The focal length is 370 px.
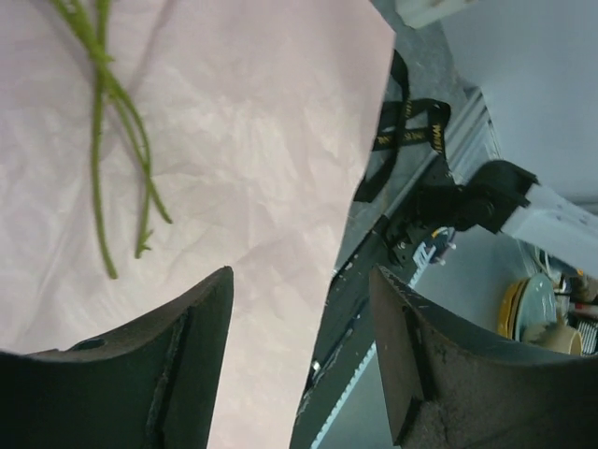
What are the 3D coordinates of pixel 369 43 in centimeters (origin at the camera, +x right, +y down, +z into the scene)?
(8.2, -22.9, 45.6)

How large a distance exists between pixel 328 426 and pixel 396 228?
271 mm

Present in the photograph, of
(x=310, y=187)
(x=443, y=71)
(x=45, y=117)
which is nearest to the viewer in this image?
(x=45, y=117)

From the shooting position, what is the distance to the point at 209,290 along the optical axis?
4.35 inches

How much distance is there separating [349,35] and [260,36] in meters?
0.133

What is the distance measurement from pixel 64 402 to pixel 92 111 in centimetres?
28.4

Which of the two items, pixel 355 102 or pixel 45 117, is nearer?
pixel 45 117

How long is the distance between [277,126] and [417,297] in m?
0.311

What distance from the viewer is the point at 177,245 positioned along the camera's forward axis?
0.323 m

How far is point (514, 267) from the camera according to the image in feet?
2.636

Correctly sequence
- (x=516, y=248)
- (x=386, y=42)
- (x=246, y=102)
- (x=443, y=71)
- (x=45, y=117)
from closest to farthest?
(x=45, y=117), (x=246, y=102), (x=386, y=42), (x=443, y=71), (x=516, y=248)

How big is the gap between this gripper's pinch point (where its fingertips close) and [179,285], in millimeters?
209

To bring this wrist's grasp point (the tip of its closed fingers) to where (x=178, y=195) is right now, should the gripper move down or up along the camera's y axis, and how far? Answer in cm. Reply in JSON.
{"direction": "up", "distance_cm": 4.6}

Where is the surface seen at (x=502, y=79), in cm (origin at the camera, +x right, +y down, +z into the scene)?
(36.2, -26.9, 66.3)

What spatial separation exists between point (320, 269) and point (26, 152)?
292 millimetres

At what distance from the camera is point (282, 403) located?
0.393m

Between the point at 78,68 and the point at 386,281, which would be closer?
the point at 386,281

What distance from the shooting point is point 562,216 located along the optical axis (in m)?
0.422

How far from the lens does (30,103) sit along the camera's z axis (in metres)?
0.252

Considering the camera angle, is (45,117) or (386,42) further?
(386,42)

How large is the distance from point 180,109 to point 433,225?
38.2 centimetres

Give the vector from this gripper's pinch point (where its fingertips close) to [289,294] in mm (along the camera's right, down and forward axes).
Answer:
(-15, 56, 252)

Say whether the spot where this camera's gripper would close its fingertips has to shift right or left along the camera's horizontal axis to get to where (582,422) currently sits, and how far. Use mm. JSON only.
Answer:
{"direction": "right", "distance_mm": 32}

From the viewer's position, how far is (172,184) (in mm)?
318

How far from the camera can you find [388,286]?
0.114 m

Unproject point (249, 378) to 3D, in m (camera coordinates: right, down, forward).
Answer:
(-0.056, 0.155, 0.371)

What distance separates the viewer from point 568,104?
24.81 inches
